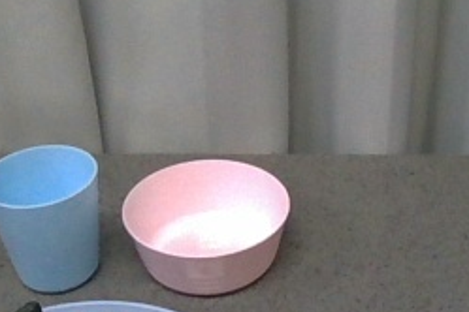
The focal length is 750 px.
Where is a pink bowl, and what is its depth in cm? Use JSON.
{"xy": [206, 220], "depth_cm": 58.9}
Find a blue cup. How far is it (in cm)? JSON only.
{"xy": [46, 237], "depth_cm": 49.3}
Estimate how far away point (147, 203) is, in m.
0.56
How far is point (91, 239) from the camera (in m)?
0.52
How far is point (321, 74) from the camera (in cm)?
67.6
